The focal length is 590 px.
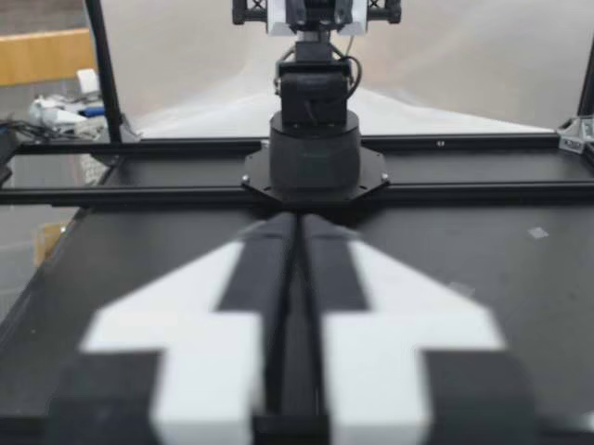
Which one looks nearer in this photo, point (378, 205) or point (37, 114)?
point (378, 205)

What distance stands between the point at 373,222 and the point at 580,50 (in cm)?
46.4

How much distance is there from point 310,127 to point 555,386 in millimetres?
408

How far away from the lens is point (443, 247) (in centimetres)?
68.3

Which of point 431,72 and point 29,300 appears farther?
point 431,72

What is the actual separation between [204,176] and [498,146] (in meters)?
0.458

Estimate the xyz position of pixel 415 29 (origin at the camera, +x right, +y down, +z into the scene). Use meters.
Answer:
(0.205, -0.342, 1.000)

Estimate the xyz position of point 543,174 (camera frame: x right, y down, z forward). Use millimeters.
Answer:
(354, -80, 839)

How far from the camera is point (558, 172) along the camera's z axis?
2.768 feet

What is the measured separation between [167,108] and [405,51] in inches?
16.52

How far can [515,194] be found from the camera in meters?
0.780

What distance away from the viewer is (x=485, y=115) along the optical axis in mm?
1015

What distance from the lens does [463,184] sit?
778 millimetres

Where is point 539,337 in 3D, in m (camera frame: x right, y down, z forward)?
(0.228, 0.099, 0.548)

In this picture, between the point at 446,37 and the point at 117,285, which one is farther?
the point at 446,37

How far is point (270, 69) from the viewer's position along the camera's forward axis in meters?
0.993

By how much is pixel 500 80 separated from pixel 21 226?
76.7cm

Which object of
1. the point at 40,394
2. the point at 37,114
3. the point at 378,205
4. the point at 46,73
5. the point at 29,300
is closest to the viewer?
the point at 40,394

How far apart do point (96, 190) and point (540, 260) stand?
1.826ft

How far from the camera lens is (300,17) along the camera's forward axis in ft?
1.999

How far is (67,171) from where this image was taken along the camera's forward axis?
0.898m

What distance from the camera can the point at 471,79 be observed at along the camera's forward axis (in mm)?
1000

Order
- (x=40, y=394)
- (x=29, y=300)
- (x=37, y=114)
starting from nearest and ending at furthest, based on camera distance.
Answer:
(x=40, y=394), (x=29, y=300), (x=37, y=114)
